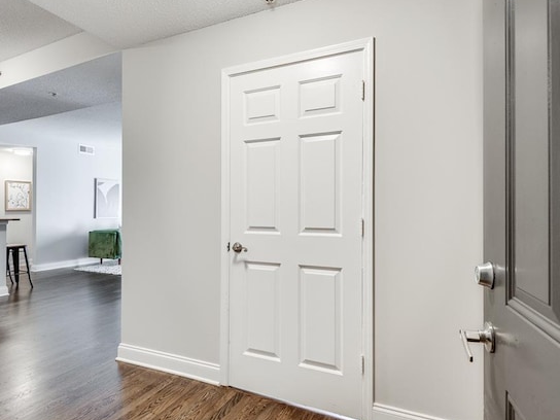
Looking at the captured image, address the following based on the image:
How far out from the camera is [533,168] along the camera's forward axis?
1.86 feet

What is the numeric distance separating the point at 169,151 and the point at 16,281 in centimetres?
464

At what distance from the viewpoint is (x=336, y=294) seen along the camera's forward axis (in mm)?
2000

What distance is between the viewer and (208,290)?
7.89 feet

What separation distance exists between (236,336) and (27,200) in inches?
301

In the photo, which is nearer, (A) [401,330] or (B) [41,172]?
(A) [401,330]

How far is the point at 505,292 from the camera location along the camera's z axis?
2.26ft

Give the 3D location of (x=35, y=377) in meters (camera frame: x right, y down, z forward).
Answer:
(-1.70, 1.16, 2.46)

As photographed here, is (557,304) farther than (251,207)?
No

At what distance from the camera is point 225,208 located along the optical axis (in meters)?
2.32

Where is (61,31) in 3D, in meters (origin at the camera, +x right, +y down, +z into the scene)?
(-1.91, -1.56, 3.06)

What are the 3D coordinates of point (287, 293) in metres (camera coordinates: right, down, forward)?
(0.05, 0.51, 2.13)

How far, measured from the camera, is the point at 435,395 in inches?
70.2

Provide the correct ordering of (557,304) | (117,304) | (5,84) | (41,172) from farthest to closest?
(41,172) → (117,304) → (5,84) → (557,304)

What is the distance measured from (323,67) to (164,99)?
48.7 inches

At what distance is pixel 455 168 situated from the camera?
175 centimetres

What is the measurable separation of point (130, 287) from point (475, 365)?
2.35 metres

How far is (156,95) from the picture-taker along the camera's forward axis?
2.60 metres

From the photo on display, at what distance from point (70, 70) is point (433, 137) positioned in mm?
3203

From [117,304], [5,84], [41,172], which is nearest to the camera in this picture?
[5,84]

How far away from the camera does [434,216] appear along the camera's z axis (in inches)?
70.5

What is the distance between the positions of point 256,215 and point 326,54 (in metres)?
1.04

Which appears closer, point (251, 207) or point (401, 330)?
point (401, 330)
